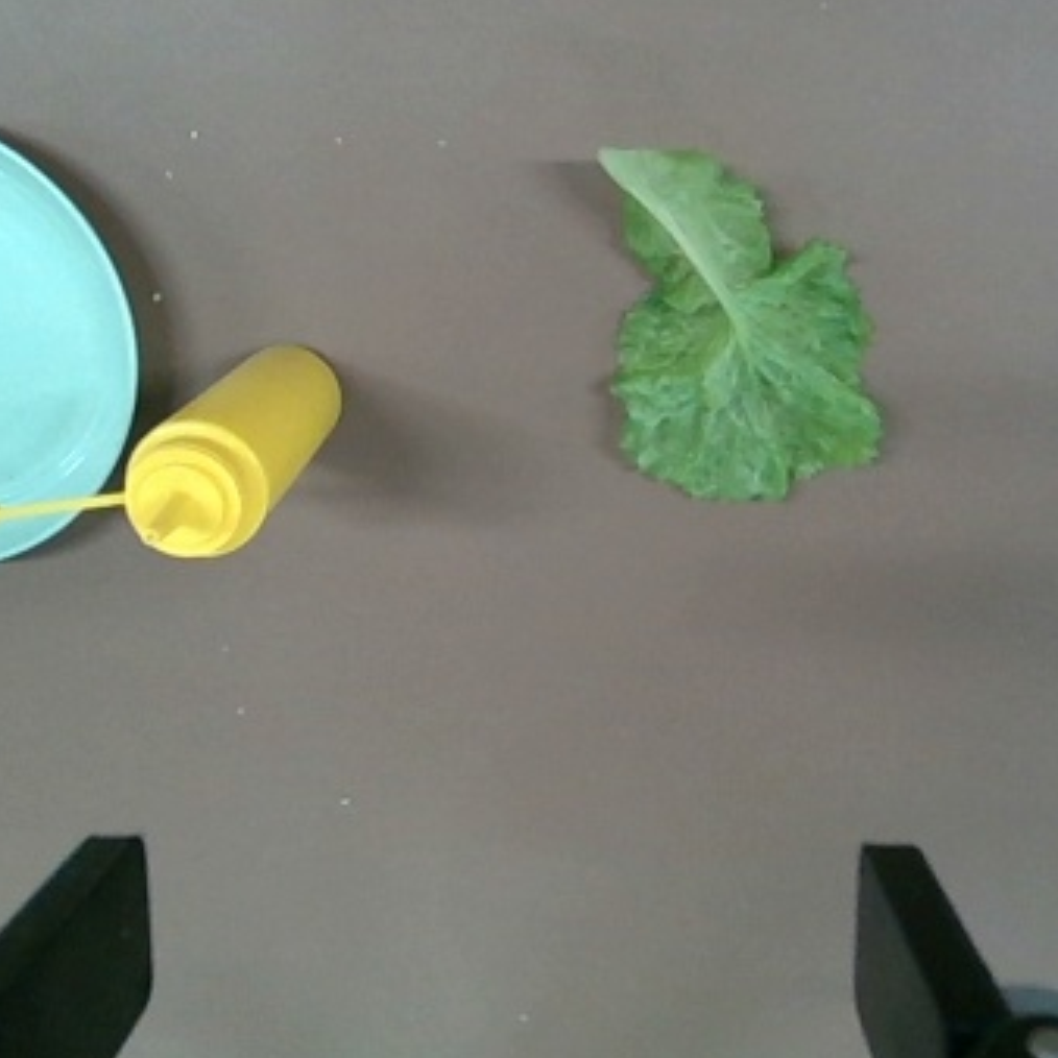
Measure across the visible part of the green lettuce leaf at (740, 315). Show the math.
True span ≈ 14.2 cm
Opposite edges: (733, 173), (751, 498)
Span in pixels = √((751 − 733)² + (498 − 173)²) = 325 px
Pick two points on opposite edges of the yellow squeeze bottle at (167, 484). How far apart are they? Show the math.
True span ≈ 4.4 cm
Opposite edges: (144, 439), (207, 558)
Span in pixels = √((207 − 144)² + (558 − 439)²) = 135 px
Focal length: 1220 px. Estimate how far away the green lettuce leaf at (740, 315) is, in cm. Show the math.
Depth = focal length × true span / span in pixels = 1220 × 14.2 / 325 = 53.3 cm
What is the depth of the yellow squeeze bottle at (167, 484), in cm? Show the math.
Depth = focal length × true span / span in pixels = 1220 × 4.4 / 135 = 39.8 cm
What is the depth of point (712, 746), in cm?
57.8
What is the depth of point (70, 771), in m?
0.586
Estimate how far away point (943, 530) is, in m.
0.549
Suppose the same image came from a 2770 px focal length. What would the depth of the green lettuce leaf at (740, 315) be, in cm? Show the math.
Depth = focal length × true span / span in pixels = 2770 × 14.2 / 325 = 121.0 cm
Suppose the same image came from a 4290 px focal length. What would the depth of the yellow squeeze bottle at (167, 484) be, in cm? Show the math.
Depth = focal length × true span / span in pixels = 4290 × 4.4 / 135 = 139.8 cm
